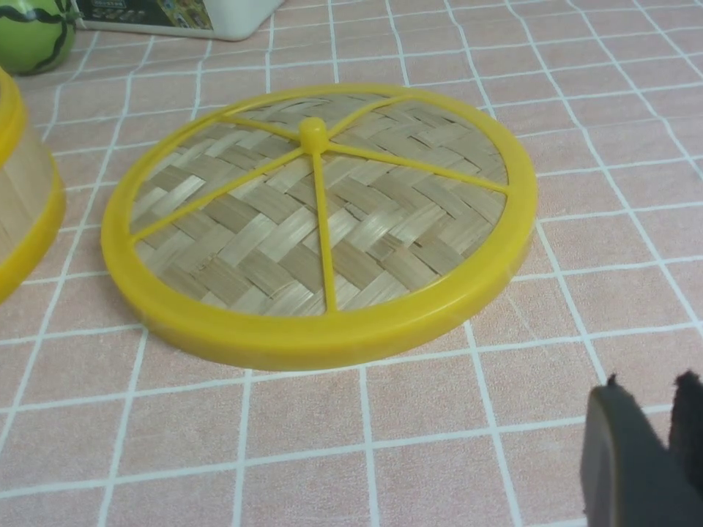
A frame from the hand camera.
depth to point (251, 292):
302 mm
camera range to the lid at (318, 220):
325 mm
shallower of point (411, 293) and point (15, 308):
point (411, 293)
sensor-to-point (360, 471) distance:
254 mm
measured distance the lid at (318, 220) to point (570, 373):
137 mm
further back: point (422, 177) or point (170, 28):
point (170, 28)
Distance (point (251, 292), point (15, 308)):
132 mm
